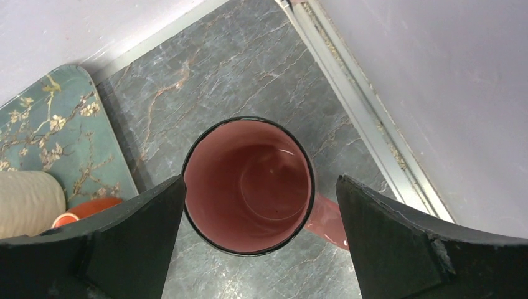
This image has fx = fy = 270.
The pink cup at pixel (253, 200) is located 10.6 cm from the end effector's fingertips.
